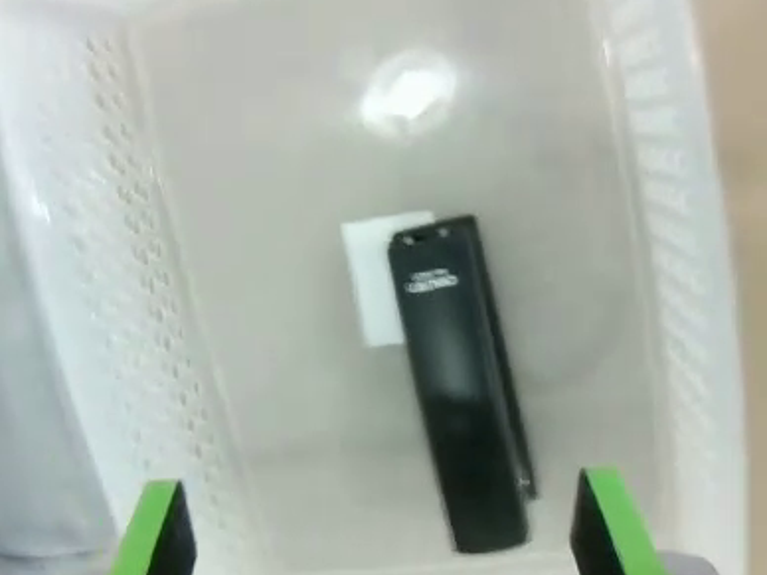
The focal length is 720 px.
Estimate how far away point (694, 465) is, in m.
0.238
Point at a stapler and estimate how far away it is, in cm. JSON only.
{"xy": [461, 382], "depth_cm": 23.6}
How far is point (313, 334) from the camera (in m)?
0.289
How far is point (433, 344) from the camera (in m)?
0.236
